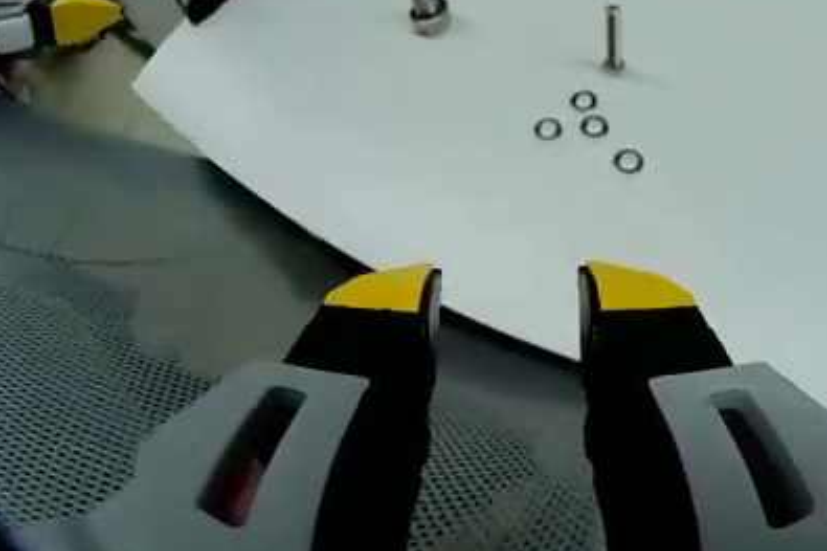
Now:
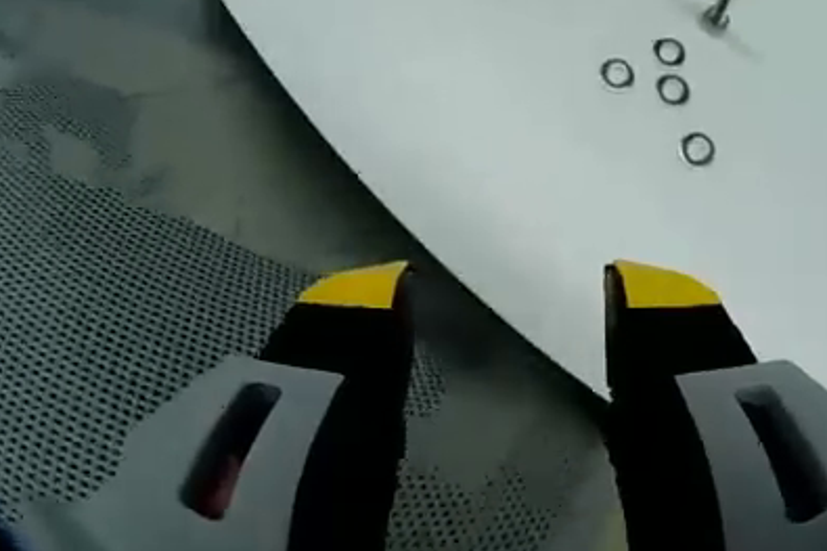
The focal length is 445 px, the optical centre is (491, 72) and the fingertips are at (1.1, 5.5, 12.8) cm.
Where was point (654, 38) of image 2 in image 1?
[569, 94]
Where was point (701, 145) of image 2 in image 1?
[630, 158]
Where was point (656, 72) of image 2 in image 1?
[578, 118]
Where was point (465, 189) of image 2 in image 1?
[449, 250]
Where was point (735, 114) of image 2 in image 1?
[652, 130]
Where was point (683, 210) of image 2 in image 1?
[630, 211]
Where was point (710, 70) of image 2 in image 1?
[622, 103]
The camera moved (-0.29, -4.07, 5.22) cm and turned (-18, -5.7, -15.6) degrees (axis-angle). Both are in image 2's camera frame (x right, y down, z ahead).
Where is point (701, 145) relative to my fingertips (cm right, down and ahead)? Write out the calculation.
Match in image 1: (630, 158)
Lens distortion: large, but it mostly cancels out here
Corrected for the turn = (630, 158) rotated by (18, 5.7, 15.6) degrees = (666, 60)
Disparity in y = 60 − 145 = -85 px
Pixels from centre = 60 − 72 = -12 px
Depth = (focal length × move down − pixels from centre × move ahead) ÷ disparity = (445 × (-4.07) − (-12) × 5.22) ÷ (-85) = (-1811.15 − (-62.64)) ÷ (-85) = -1748.51 ÷ (-85) = 20.6 cm
Right of the camera ≈ 10.6 cm
Down from the camera ≈ 3.7 cm
From the fingertips = (right, down, depth) − fingertips = (10.6, 3.7, 20.6) − (1.1, 5.5, 12.8) = (9.5, -1.8, 7.8) cm
Would the fingertips close on that exact spot? no
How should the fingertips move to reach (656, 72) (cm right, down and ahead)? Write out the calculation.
Match in image 1: (578, 118)
Lens distortion: small
Corrected for the turn = (578, 118) rotated by (18, 5.7, 15.6) degrees = (629, 7)
Disparity in y = 7 − 72 = -65 px
Pixels from centre = 7 − 72 = -65 px
Depth = (focal length × move down − pixels from centre × move ahead) ÷ disparity = (445 × (-4.07) − (-65) × 5.22) ÷ (-65) = (-1811.15 − (-339.3)) ÷ (-65) = -1471.85 ÷ (-65) = 22.6 cm
Right of the camera ≈ 8.8 cm
Down from the camera ≈ 0.0 cm
From the fingertips = (right, down, depth) − fingertips = (8.8, 0.0, 22.6) − (1.1, 5.5, 12.8) = (7.7, -5.5, 9.8) cm
Would the fingertips close on that exact spot? no
